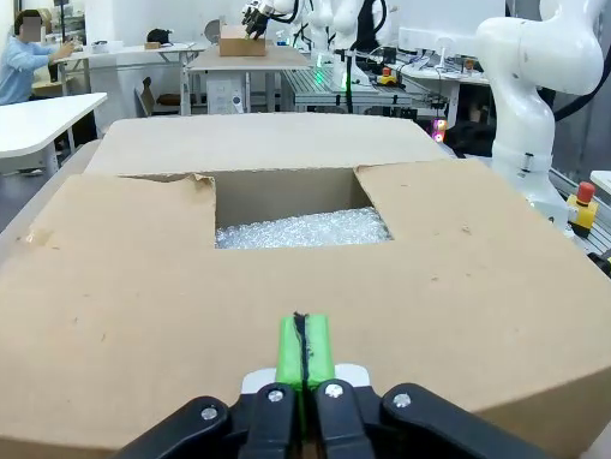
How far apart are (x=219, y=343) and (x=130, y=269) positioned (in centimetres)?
7.3

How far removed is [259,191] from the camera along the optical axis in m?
0.360

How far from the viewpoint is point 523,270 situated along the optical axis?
0.222 meters

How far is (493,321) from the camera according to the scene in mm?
187

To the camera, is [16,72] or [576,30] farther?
[16,72]

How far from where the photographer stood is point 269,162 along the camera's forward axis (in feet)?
1.185

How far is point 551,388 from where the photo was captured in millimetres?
154

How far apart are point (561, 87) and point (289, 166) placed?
49.6 cm

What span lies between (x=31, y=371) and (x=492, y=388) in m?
0.183

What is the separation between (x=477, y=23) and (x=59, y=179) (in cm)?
204.6

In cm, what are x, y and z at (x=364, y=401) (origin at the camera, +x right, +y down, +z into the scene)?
(1.6, 4.6, 10.9)

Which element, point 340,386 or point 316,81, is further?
point 316,81

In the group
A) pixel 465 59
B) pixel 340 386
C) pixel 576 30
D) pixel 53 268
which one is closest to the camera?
pixel 340 386

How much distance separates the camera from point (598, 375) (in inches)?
6.31

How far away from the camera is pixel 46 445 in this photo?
120mm

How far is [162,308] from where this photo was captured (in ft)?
0.613

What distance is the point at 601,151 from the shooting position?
9.517ft

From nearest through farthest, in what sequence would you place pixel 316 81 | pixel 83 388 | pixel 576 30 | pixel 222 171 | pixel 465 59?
1. pixel 83 388
2. pixel 222 171
3. pixel 576 30
4. pixel 465 59
5. pixel 316 81

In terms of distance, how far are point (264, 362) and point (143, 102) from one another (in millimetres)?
4460

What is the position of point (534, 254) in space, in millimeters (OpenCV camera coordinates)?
(139, 16, 239)

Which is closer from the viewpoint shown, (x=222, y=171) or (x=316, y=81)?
(x=222, y=171)

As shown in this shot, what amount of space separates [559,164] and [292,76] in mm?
2595

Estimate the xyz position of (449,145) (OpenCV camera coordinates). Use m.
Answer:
(0.749, -0.425, 2.140)
